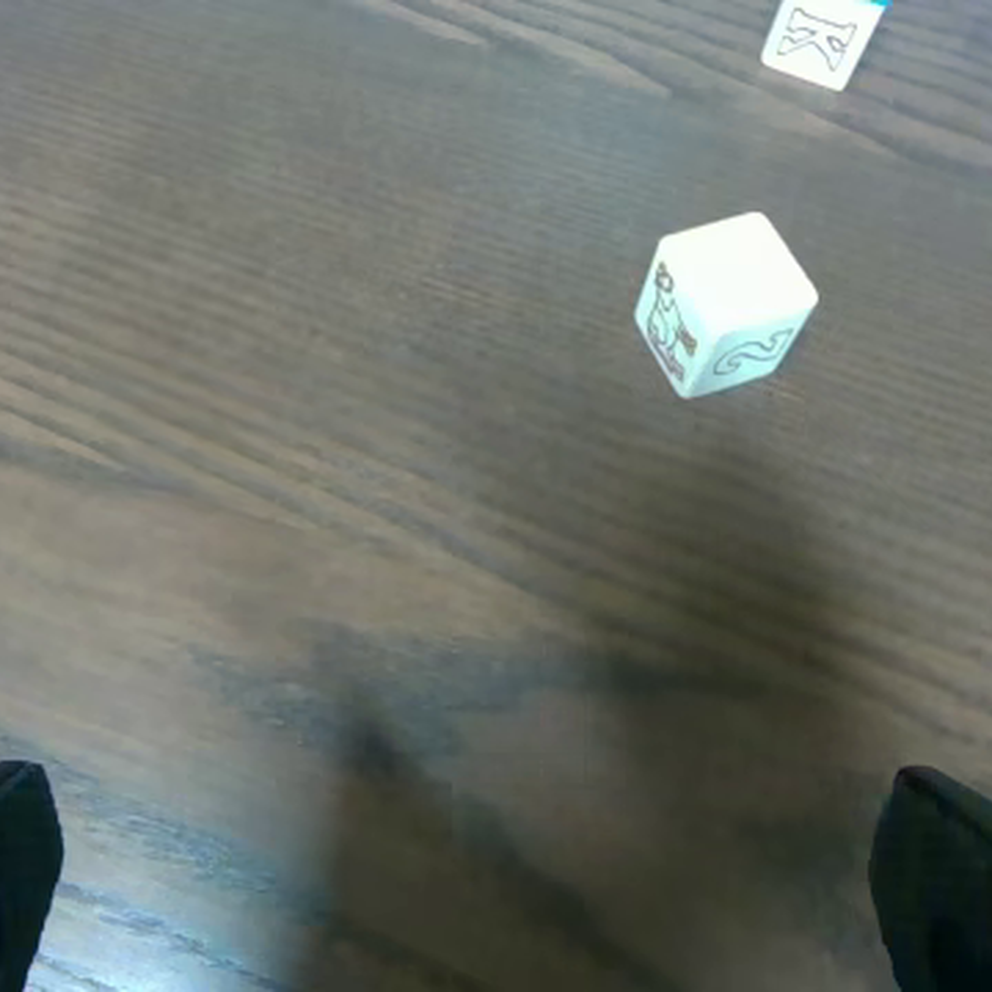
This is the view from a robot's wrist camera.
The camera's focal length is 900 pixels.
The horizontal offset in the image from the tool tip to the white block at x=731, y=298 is 6.4 centimeters right.
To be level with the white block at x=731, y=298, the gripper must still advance 13.6 centimeters.
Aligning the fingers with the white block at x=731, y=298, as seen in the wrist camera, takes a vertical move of 2.2 centimeters up.
